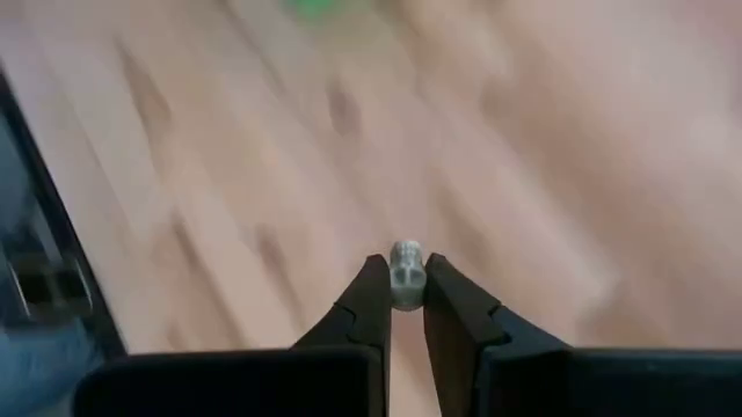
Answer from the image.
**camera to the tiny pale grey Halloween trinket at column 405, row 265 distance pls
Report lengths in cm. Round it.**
10 cm.

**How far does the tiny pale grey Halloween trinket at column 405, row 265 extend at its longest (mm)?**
19 mm.

